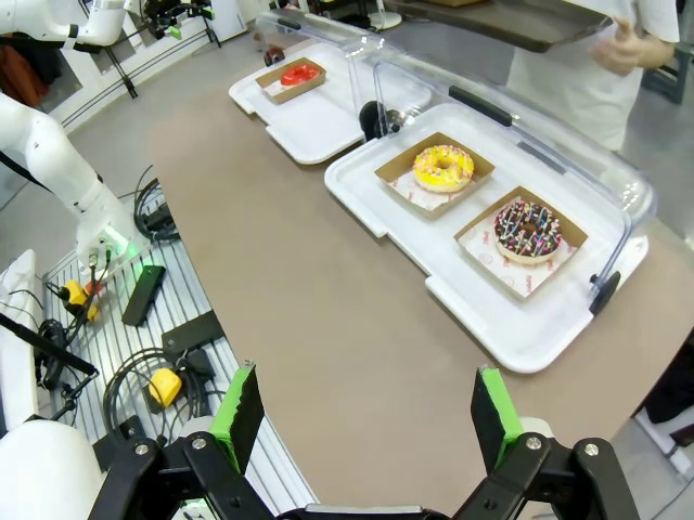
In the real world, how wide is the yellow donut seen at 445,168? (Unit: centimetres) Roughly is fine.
9 centimetres

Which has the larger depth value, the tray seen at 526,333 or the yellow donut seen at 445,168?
the yellow donut

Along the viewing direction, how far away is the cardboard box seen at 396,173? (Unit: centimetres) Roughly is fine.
62 centimetres

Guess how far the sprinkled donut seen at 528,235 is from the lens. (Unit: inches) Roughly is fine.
19 inches

